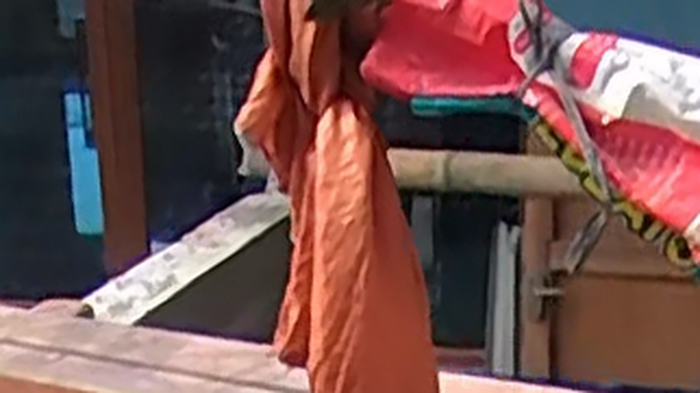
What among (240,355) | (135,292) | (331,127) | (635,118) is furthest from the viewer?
(135,292)

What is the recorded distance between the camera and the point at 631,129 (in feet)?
2.924

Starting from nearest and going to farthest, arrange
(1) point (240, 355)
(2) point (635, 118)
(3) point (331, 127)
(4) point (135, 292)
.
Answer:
1. (2) point (635, 118)
2. (3) point (331, 127)
3. (1) point (240, 355)
4. (4) point (135, 292)

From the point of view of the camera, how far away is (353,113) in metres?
0.969

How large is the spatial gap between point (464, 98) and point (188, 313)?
114.0cm

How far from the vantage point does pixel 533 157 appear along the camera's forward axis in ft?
8.825

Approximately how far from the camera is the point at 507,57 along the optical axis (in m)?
0.929

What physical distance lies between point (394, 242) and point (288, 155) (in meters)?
0.122

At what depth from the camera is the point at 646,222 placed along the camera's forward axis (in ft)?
3.038

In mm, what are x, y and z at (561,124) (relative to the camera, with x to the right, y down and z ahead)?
(157, -53, 918)

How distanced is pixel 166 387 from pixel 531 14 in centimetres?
70.4

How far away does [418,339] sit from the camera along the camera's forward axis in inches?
40.28

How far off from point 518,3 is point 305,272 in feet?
0.931

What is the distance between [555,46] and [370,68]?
0.142 meters

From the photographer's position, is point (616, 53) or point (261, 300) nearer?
point (616, 53)

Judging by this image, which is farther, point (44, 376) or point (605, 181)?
point (44, 376)

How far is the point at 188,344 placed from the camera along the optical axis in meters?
1.522

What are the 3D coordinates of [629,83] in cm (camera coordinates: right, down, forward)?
(20.2, -8.2, 89.8)

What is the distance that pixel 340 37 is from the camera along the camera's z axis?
3.149 ft

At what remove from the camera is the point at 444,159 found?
243.7 cm

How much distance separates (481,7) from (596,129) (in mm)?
125

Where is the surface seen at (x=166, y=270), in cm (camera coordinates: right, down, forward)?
(-31.1, 12.5, 209.2)
